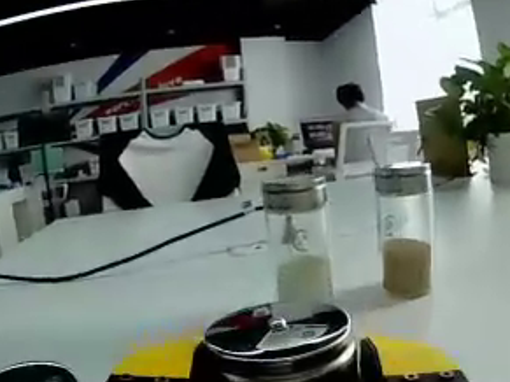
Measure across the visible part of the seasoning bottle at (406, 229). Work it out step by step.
True span ≈ 4.9 cm
Edge pixels: (378, 232), (431, 228)
Span in pixels = √((431 − 378)² + (232 − 228)²) = 53 px
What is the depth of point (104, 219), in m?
0.88
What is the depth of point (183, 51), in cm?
498.5
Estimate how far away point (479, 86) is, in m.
0.81
